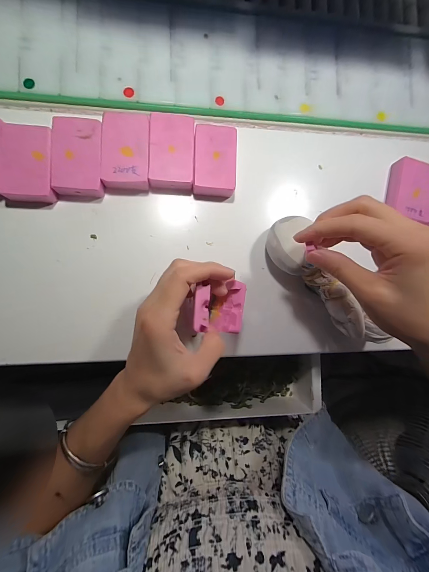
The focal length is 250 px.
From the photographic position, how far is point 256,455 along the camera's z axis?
1.041ft

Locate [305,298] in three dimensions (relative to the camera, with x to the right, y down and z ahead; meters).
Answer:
(0.102, 0.014, 0.285)

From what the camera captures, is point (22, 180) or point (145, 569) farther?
point (22, 180)

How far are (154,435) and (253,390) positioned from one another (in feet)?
0.462

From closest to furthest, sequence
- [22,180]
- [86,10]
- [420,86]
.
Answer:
[22,180], [86,10], [420,86]

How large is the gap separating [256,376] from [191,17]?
0.434 m

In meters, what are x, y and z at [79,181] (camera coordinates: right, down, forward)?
(-0.129, -0.101, 0.245)

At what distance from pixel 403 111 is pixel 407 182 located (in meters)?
0.095

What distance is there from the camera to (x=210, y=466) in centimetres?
30.0

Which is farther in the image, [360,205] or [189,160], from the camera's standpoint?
[189,160]

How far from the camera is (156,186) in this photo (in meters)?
0.259

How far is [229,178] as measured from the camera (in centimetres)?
26.4

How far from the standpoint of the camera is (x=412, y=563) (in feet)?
0.629

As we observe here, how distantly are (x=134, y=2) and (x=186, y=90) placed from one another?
112 millimetres

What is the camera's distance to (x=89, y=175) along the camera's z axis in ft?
0.803

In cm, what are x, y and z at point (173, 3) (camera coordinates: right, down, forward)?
(-4.5, -31.2, 28.1)

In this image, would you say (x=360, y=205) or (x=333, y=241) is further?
(x=333, y=241)

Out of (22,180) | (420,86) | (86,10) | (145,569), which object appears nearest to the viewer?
(145,569)

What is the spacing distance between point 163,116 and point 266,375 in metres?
0.338

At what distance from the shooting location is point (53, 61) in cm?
25.6

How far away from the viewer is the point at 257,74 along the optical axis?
0.283m

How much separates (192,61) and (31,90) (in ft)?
0.546

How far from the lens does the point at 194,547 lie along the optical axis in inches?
6.97
